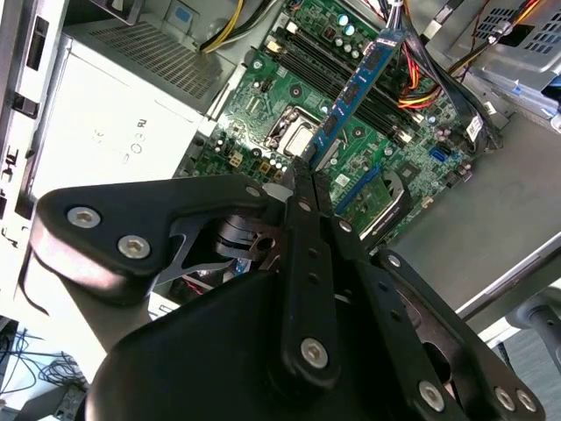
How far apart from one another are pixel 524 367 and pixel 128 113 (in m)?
2.72

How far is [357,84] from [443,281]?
0.759 feet

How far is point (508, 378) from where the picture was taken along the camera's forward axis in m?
0.09

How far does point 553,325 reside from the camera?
1.540 feet

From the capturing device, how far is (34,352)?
1815mm

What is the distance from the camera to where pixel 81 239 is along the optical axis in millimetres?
67

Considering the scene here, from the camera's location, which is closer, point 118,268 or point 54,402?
point 118,268

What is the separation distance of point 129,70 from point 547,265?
0.947 ft

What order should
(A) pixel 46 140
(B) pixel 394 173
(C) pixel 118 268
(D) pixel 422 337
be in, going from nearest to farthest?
(C) pixel 118 268, (D) pixel 422 337, (A) pixel 46 140, (B) pixel 394 173

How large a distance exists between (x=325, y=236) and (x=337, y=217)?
13 millimetres

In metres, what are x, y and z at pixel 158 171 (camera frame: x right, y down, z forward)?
(-0.076, -0.024, 0.219)

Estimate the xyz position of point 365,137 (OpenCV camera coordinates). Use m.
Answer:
(0.087, -0.072, 0.349)

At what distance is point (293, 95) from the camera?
33.0 cm

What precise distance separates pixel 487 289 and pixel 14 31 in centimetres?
32.7

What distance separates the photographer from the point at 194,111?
7.80 inches

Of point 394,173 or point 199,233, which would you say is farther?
point 394,173

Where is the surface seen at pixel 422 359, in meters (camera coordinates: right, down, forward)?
(0.031, 0.032, 0.074)

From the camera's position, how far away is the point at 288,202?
127 millimetres

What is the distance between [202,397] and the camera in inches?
2.11

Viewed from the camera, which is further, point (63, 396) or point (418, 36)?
point (63, 396)

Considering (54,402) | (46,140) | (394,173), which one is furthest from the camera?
(54,402)

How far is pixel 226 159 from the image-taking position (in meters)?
0.37

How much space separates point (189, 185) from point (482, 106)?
257 millimetres
